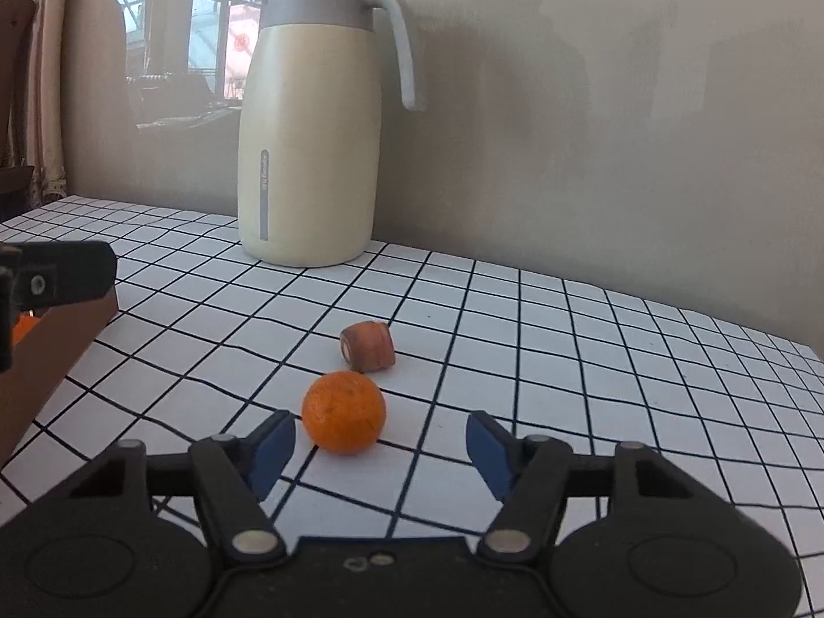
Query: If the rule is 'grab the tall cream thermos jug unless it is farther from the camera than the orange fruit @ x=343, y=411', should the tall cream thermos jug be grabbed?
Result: No.
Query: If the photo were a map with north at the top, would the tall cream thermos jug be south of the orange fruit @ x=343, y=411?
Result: No.
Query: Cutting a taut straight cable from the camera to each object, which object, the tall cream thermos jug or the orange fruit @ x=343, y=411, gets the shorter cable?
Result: The orange fruit.
